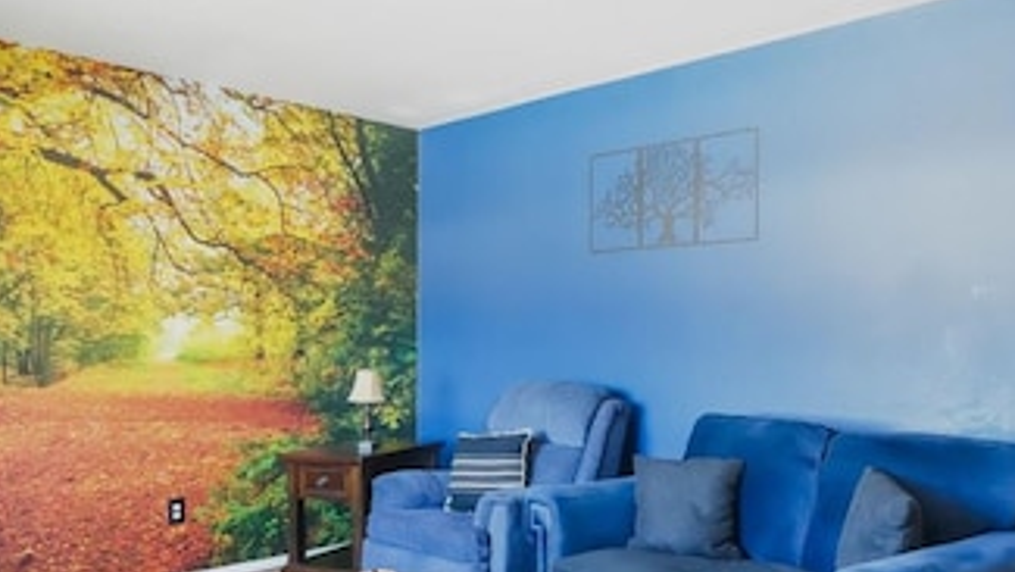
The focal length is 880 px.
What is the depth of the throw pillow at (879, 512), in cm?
252.0
